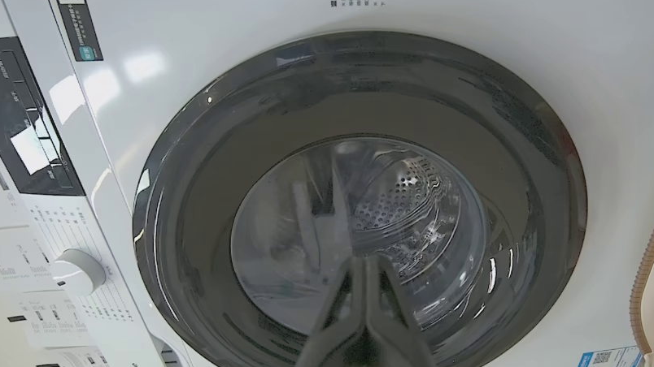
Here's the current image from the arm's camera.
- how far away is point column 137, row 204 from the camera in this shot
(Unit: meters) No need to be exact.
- 0.42 m
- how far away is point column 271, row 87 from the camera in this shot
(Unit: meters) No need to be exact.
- 0.37 m
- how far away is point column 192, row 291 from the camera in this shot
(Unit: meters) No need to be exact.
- 0.48 m
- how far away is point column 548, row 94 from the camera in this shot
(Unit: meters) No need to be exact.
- 0.40 m
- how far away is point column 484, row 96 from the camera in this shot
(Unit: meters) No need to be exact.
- 0.36 m
